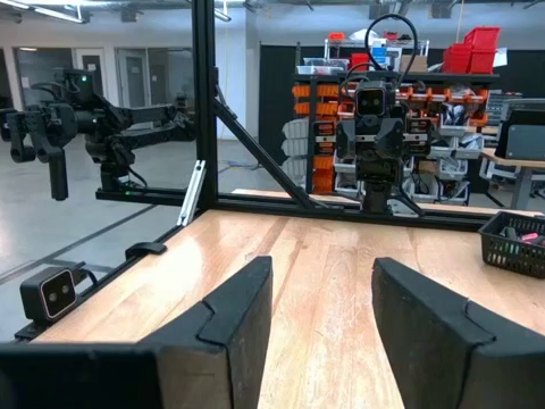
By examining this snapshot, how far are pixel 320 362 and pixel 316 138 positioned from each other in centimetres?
243.4

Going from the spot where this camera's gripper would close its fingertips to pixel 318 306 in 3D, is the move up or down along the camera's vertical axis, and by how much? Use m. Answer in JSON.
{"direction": "down", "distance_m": 0.106}

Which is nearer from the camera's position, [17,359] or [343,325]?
[17,359]

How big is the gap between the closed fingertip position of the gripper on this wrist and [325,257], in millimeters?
485

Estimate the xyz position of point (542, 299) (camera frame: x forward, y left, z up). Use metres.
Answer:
(0.463, -0.353, -0.124)

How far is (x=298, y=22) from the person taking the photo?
183.85 inches

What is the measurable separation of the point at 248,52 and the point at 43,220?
3187mm

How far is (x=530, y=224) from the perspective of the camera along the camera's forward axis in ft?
2.031

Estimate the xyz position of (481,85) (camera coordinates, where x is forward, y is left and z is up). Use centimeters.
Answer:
(208.5, -122.1, 69.0)

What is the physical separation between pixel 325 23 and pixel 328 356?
4948 mm

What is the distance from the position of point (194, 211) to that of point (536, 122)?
2123mm

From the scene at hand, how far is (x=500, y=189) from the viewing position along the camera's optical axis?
11.281 ft

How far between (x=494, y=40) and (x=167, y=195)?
2043mm

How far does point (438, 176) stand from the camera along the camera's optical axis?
2.205 m

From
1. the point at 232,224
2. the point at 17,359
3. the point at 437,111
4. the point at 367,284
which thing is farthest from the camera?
the point at 437,111

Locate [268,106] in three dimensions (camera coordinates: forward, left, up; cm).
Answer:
(461.7, 4.4, 122.8)

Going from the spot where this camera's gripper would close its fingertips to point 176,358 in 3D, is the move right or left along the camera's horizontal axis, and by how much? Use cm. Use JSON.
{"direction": "left", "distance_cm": 2.5}

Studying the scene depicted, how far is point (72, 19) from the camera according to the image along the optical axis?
480.5 cm

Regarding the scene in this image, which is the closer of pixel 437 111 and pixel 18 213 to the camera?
pixel 437 111

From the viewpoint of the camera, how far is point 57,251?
243.8cm

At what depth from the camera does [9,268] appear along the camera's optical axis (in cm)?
221.6

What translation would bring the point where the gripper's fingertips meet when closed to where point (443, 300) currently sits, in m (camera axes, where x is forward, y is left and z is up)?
(-0.035, -0.020, 0.000)

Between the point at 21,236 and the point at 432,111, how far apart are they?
9.479 ft

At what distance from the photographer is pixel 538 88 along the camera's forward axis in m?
3.787

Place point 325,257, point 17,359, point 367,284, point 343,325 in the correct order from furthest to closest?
point 325,257 → point 367,284 → point 343,325 → point 17,359

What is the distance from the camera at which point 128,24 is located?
4808 millimetres

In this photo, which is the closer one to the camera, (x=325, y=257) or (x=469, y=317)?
(x=469, y=317)
